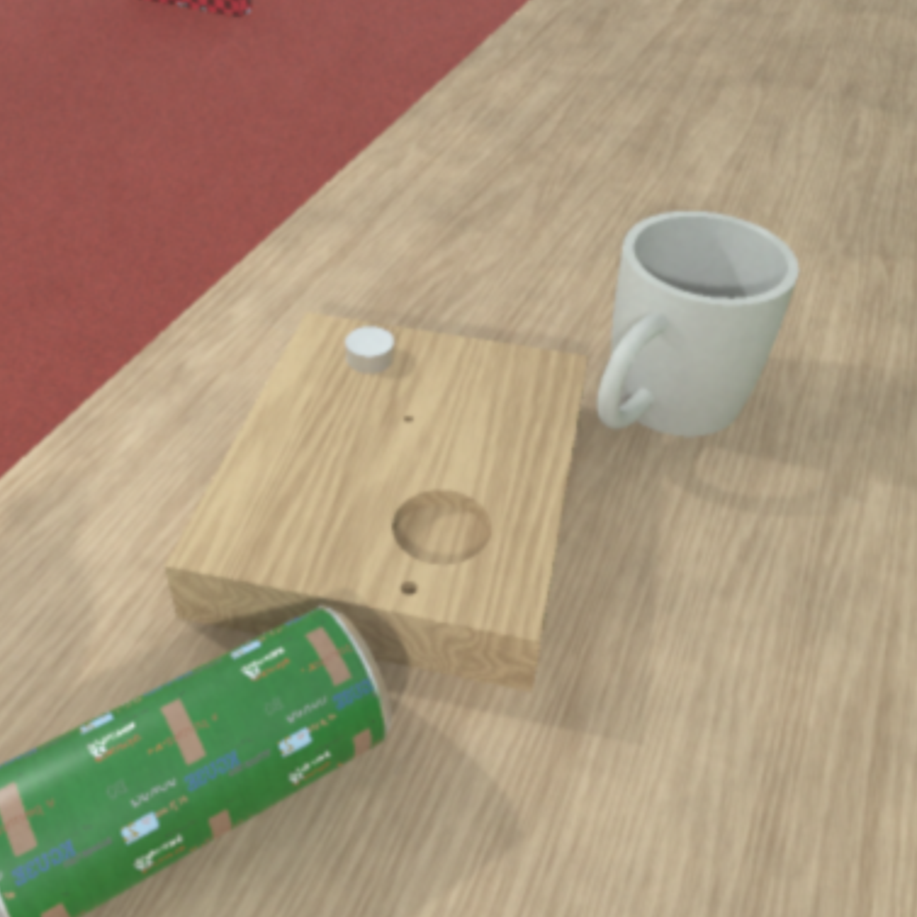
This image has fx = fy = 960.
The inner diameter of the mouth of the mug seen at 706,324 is 7.2 centimeters.
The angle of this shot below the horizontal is 45 deg.
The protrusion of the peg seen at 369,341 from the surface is 1.1 centimeters.
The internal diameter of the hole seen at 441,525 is 4.1 centimeters.
